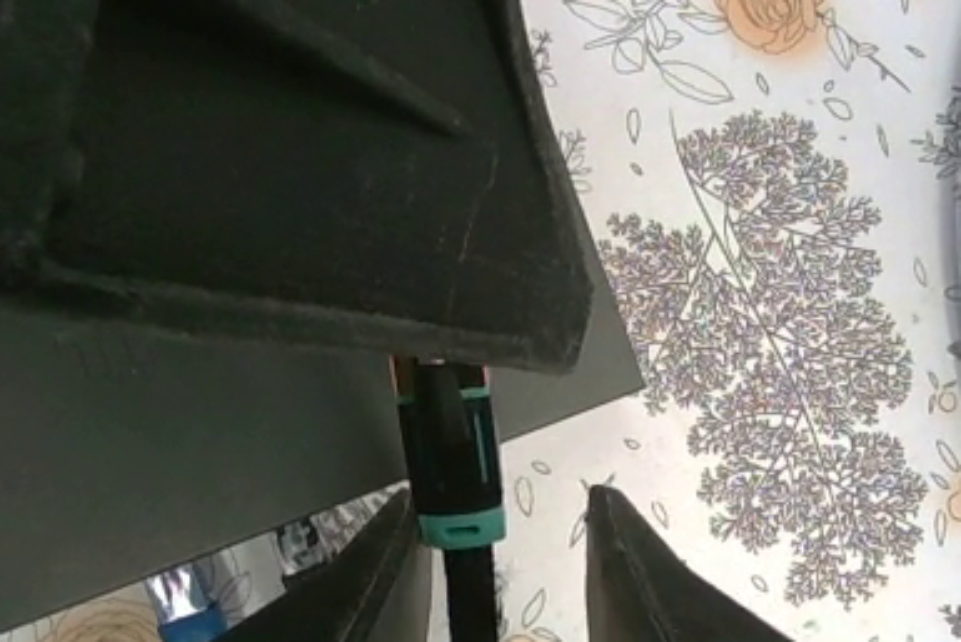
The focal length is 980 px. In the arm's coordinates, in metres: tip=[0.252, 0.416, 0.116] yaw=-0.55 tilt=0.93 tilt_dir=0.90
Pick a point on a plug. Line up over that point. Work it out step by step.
Plug: at (460, 458)
Where the gripper would land: (508, 511)
Gap right in the image: about -0.009 m
Gap up in the image: about 0.009 m
Image right, in the arm's axes = (cos(yaw), sin(yaw)) = (cos(-0.55), sin(-0.55)) = (0.853, -0.523)
Image up, in the arm's axes = (-sin(yaw), cos(yaw)) = (0.523, 0.853)
Move = gap right * image right + gap up * image up = -0.009 * (0.853, -0.523) + 0.009 * (0.523, 0.853) = (-0.003, 0.012) m
Goal = tip + move = (0.252, 0.416) + (-0.003, 0.012) = (0.249, 0.428) m
Length of the move = sqrt((-0.003)^2 + 0.012^2) = 0.012 m
Lined up to begin with (within 0.02 m)? 0.012 < 0.02, so yes
